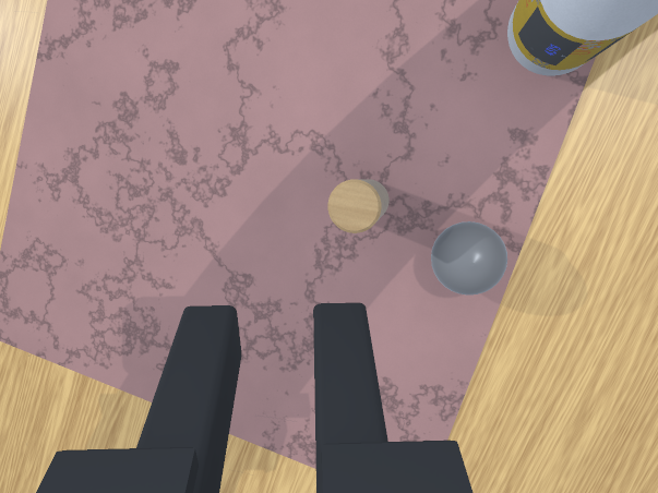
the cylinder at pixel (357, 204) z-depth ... 228 millimeters.
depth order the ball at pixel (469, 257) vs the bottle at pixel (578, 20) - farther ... The ball.
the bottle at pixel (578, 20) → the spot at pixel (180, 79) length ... 221 millimeters.
